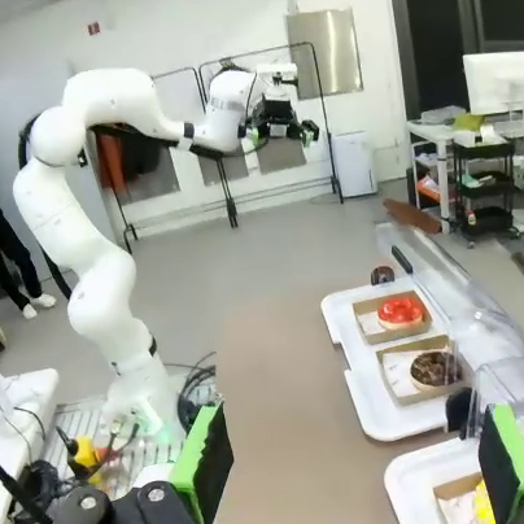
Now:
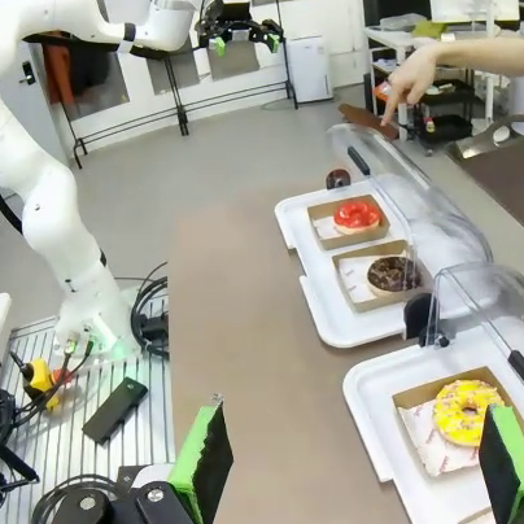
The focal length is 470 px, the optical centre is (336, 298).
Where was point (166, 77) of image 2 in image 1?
[216, 169]
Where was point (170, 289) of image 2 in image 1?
[217, 378]
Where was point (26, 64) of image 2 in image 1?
[81, 148]
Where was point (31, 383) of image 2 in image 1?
[75, 457]
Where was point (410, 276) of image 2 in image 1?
[452, 371]
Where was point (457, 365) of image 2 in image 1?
hidden
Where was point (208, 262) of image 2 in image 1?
[255, 354]
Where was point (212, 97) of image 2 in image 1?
[260, 191]
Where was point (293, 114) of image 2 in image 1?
[339, 208]
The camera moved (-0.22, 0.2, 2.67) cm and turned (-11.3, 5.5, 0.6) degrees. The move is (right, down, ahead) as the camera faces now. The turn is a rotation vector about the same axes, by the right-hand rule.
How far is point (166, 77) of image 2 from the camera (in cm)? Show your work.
Same point in image 1: (216, 169)
Lens distortion: too large to triangulate
Estimated depth: about 379.4 cm
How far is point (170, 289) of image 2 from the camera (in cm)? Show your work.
Same point in image 1: (217, 378)
Lens distortion: too large to triangulate
Estimated depth: about 86.9 cm
